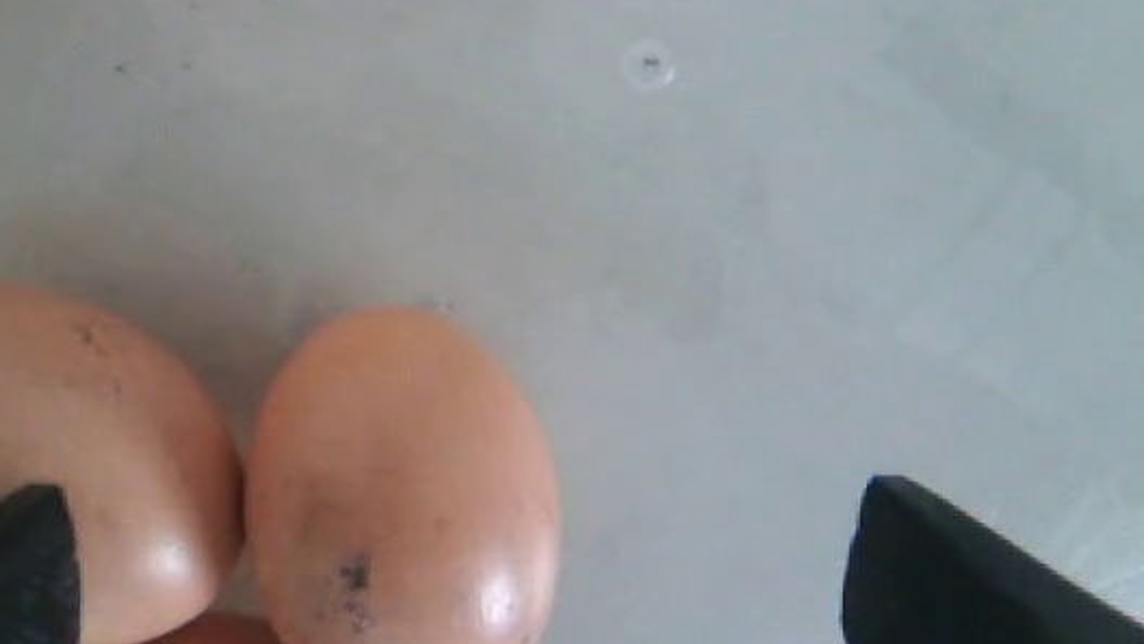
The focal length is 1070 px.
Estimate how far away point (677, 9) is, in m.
0.15
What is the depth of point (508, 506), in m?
0.13
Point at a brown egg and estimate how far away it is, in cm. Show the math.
Position in the image: (404, 493)
Edge pixels: (248, 518), (560, 518)
Apparent size = 560 − 248 = 312 px
True size ≈ 3.9 cm
Depth = focal length × true size ÷ apparent size = 1070 × 3.9 ÷ 312 = 13.4 cm
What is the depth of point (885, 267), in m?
0.17
